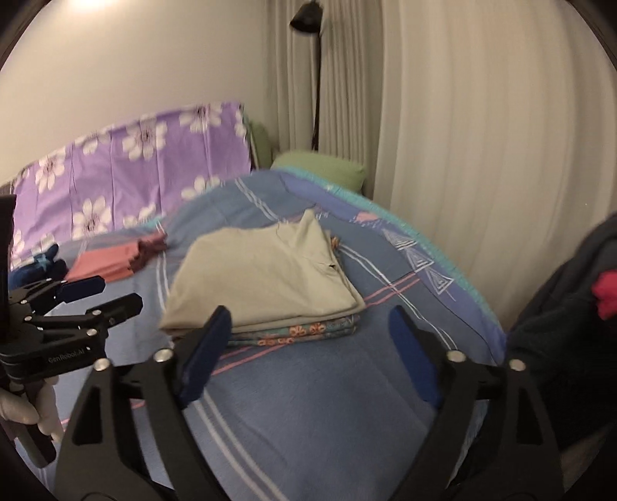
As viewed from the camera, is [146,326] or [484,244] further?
[484,244]

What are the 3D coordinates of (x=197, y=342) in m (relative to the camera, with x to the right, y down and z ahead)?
(-0.042, 0.037, 0.076)

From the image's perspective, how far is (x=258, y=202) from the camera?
65.0 centimetres

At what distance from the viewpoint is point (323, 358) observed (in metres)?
0.22

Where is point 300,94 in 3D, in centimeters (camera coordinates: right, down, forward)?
(-4.2, -76.6, 104.3)

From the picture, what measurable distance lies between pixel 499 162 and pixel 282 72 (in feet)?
3.86

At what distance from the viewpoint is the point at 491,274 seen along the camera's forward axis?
62.1cm

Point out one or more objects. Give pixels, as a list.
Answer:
- floor lamp (308, 19)

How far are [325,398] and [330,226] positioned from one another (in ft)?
1.18

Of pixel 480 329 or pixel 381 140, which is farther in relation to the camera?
pixel 381 140

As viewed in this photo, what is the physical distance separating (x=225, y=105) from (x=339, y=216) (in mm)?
986

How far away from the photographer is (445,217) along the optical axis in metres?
0.71

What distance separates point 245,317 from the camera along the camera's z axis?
228 mm

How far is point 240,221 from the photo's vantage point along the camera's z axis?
58.5cm

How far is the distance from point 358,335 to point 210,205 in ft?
1.95

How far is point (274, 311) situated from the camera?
9.20 inches

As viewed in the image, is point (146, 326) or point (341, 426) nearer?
point (341, 426)

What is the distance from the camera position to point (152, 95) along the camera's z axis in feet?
2.87
